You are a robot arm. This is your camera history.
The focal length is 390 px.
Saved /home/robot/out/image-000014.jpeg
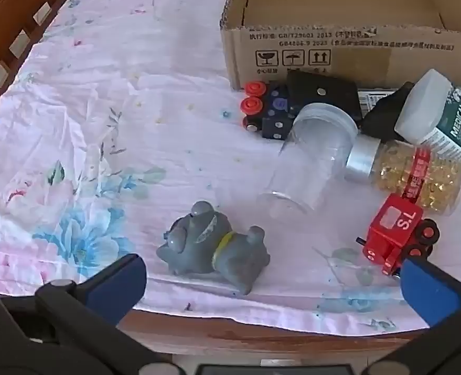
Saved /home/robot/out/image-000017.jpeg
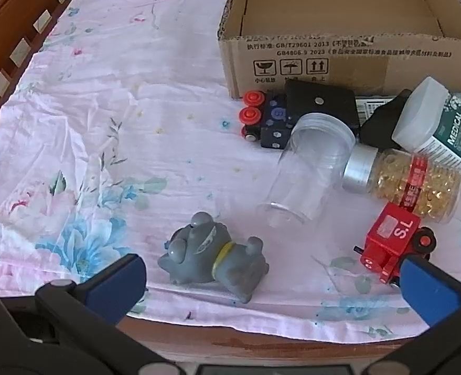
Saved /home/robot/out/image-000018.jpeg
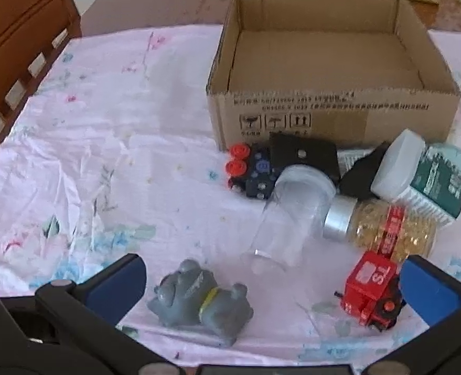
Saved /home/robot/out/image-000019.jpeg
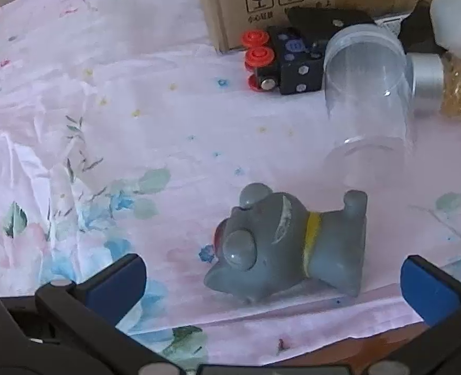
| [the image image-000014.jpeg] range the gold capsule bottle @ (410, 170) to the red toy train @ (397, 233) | 5 centimetres. |
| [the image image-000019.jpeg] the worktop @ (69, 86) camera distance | 30 centimetres. |
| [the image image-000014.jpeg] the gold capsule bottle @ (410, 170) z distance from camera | 26 centimetres. |
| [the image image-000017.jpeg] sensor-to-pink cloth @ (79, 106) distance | 41 centimetres. |
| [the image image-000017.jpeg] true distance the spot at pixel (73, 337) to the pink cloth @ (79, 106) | 38 centimetres. |
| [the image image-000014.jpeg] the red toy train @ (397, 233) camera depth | 26 centimetres. |
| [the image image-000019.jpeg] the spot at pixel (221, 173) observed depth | 23 centimetres. |
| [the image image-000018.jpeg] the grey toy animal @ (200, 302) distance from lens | 28 centimetres. |
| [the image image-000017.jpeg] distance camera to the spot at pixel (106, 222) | 33 centimetres. |
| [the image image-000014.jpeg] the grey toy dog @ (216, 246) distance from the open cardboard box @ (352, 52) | 21 centimetres. |
